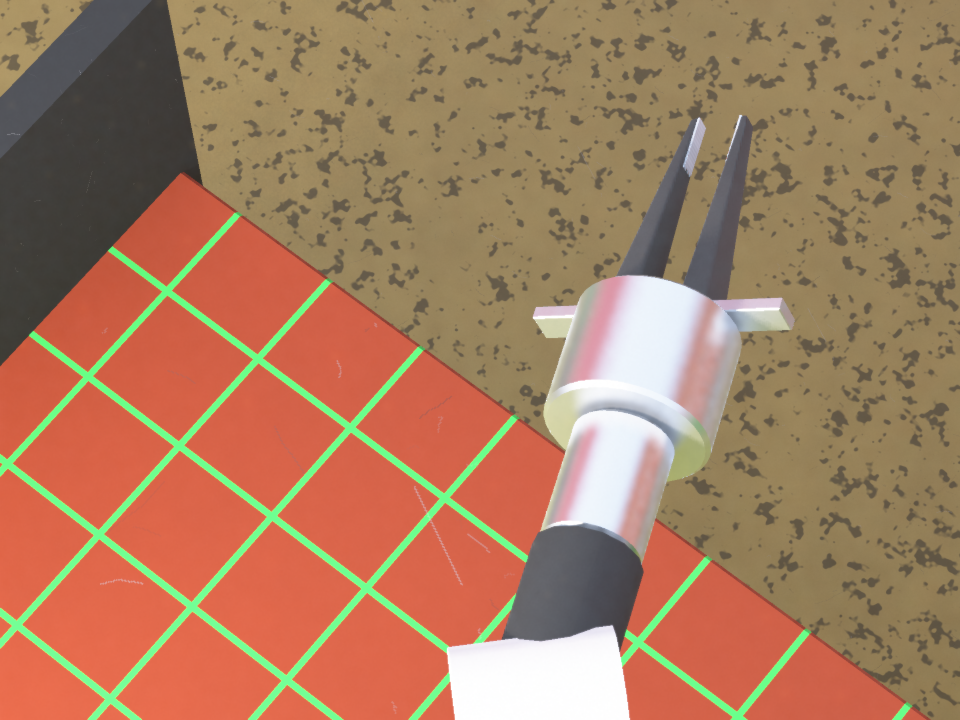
Compared with pixel 402,298, is pixel 515,614 farther from the camera?
A. Yes
B. No
Answer: B
How far is pixel 701,355 from me, looking through this camera?
A. 1.44 m
B. 0.66 m
Answer: A
Please tell me the depth of pixel 671,488 as seen from the camera.
A. 2.46 m
B. 3.85 m
Answer: A
From the viewpoint of this shot, is pixel 43,235 under 3 m away?
A. Yes
B. No
Answer: A
What's the distance from my viewpoint to pixel 736,305?
A. 1.46 m
B. 0.68 m
Answer: A
So how far is pixel 671,488 from pixel 515,614?
A. 2.00 m
B. 1.07 m
Answer: B
Straight-line distance, pixel 736,305 to pixel 43,235?
A. 0.37 m
B. 0.09 m
C. 0.18 m
Answer: A
